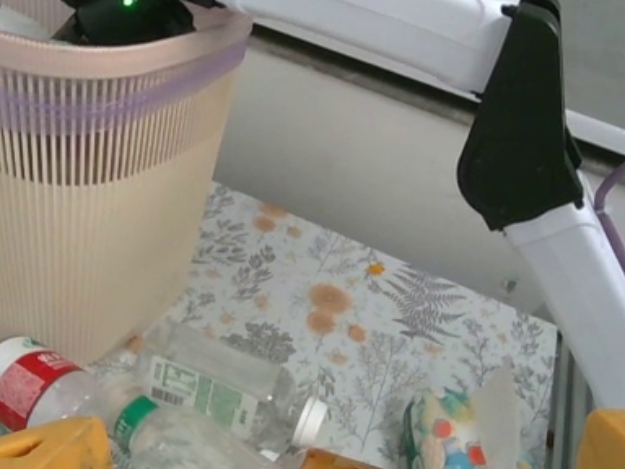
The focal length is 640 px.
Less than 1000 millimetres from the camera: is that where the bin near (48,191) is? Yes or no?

Yes.

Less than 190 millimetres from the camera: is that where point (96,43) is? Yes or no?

No.

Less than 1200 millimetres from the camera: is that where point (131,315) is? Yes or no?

Yes.

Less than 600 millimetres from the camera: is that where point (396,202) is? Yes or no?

No.

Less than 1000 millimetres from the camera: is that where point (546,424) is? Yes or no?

Yes.

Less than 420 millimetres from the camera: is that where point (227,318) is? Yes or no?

No.

